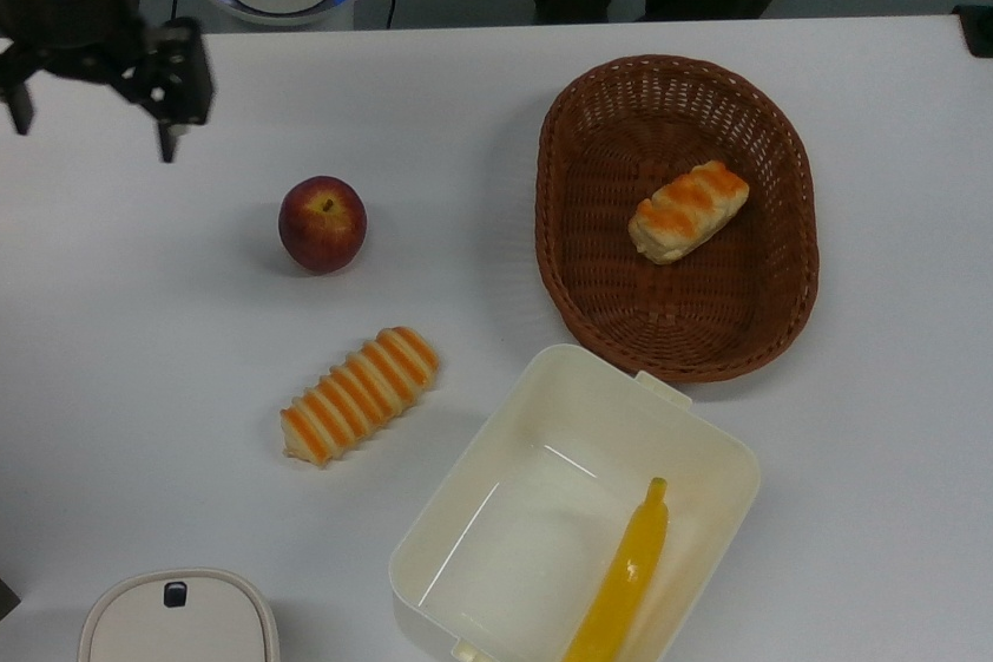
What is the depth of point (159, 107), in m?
0.61
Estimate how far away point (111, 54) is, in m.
0.58
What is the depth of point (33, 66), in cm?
59.1
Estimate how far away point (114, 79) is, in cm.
59.0
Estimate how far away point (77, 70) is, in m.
0.60
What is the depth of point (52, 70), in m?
0.60
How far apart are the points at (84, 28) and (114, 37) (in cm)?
3.3
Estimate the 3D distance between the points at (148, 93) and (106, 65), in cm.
3.0
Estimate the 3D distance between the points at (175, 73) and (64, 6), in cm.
7.7
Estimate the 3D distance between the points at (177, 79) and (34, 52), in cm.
7.8
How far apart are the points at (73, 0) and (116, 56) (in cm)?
6.1
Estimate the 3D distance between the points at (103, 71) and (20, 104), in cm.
9.1
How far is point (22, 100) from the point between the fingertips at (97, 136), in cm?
4.8
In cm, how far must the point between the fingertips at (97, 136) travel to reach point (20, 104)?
4.9
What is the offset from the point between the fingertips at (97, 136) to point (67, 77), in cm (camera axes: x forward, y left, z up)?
-6.3, 0.1, 1.7
